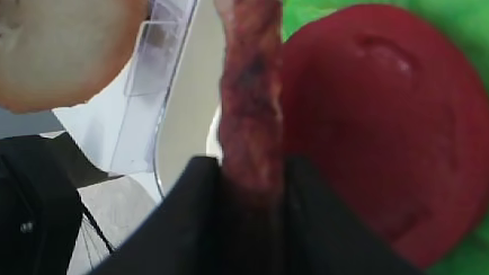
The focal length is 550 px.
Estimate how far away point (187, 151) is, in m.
0.267
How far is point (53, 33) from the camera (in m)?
0.257
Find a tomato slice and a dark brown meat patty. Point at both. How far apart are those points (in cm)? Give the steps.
Tomato slice: pixel (392, 132), depth ≈ 15.6 cm
Dark brown meat patty: pixel (250, 81), depth ≈ 10.8 cm
Offset across the image ≈ 4.3 cm
Depth offset = 15.6 − 10.8 = 4.8 cm
Distance = √(offset across the image² + depth offset²) = √(4.3² + 4.8²) = 6.4 cm
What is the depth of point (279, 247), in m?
0.104
